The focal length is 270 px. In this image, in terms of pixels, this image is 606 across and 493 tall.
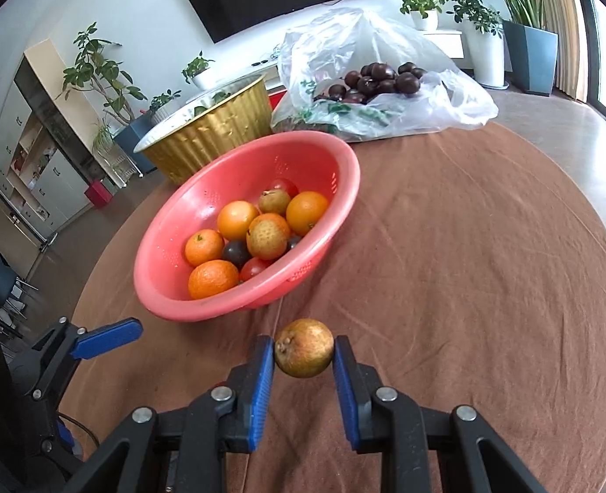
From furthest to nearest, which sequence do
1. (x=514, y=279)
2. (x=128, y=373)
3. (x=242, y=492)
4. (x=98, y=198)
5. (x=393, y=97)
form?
1. (x=98, y=198)
2. (x=393, y=97)
3. (x=128, y=373)
4. (x=514, y=279)
5. (x=242, y=492)

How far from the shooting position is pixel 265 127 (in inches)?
14.61

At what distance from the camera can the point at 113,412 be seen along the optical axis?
16.8 centimetres

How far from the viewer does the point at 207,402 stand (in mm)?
69

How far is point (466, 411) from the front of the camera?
0.200ft

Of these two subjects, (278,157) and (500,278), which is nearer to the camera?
(500,278)

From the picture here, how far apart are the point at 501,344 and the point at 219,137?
0.362 meters

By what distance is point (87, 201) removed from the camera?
2.694 m

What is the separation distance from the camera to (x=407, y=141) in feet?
0.905

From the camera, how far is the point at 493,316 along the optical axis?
13.0 centimetres

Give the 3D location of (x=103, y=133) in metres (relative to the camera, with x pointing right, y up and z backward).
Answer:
(-1.949, 1.183, -1.953)

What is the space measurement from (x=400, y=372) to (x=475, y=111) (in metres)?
0.209

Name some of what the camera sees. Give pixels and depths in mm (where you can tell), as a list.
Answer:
- brownish-green round fruit [304, 354]: 104 mm
- red tomato [253, 269]

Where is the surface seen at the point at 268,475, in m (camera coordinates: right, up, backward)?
(-0.020, -0.129, -0.111)

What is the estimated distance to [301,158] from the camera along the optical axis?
0.235 meters

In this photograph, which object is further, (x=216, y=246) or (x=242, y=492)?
(x=216, y=246)

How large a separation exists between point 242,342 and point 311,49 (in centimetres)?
35.4

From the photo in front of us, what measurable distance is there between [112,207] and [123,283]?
2.611m
